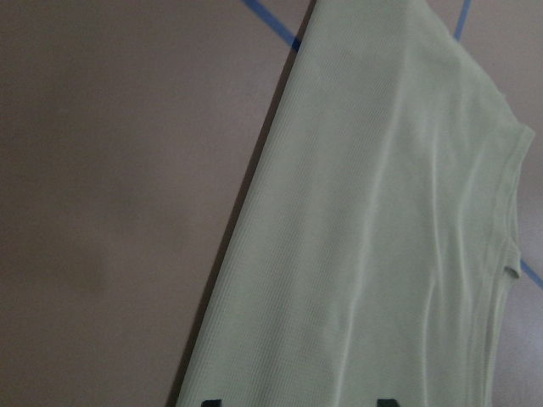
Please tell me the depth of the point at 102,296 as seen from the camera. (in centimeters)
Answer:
~21.1 centimeters
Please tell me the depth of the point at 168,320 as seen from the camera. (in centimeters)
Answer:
~23.2 centimeters
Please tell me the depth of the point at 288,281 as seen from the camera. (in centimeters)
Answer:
~28.4 centimeters
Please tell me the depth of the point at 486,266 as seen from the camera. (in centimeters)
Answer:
~43.8 centimeters
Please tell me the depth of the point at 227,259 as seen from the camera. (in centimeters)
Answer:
~25.6 centimeters
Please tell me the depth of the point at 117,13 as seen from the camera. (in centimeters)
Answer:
~22.0 centimeters
